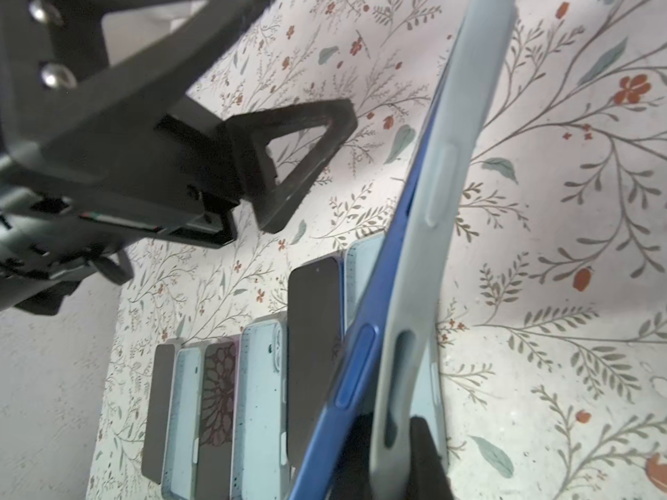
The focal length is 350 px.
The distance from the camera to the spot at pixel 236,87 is 20.5 inches.
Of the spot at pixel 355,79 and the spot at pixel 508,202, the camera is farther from the spot at pixel 355,79.
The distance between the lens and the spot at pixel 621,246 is 5.8 inches.
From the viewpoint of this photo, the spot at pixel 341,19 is 14.1 inches away.
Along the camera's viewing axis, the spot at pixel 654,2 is 5.9 inches out.
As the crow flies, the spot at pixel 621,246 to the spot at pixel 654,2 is 4.8 inches.
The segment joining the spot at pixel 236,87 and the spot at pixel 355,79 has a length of 10.3 inches.
